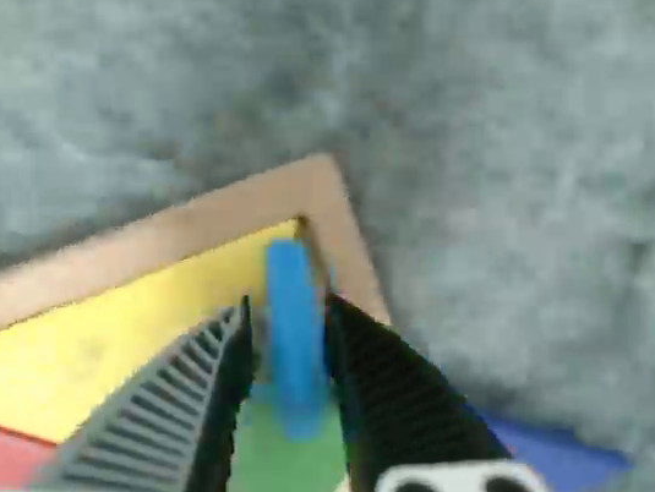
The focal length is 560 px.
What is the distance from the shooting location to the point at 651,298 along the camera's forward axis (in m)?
0.133

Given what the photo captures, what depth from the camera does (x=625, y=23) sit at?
4.40 inches

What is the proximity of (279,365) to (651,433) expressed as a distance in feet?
0.325

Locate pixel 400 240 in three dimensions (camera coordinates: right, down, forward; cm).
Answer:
(1.6, -0.1, 12.3)

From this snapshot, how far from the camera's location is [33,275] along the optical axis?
0.109m

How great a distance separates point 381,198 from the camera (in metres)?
0.119

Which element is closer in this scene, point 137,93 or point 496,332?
point 137,93

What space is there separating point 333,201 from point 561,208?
0.162 ft

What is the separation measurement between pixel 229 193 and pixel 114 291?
0.033 metres

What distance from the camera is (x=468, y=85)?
0.112 meters

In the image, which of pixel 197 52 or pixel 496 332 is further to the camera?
pixel 496 332

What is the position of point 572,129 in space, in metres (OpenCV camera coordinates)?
(0.050, -0.024, 0.117)

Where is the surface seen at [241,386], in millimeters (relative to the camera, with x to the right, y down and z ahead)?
(-18, 29, 114)

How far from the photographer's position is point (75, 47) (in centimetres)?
10.3

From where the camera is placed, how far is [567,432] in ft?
0.476

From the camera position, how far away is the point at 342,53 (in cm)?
10.7

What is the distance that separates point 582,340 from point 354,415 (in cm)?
6.9

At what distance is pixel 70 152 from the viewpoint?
10.9 cm
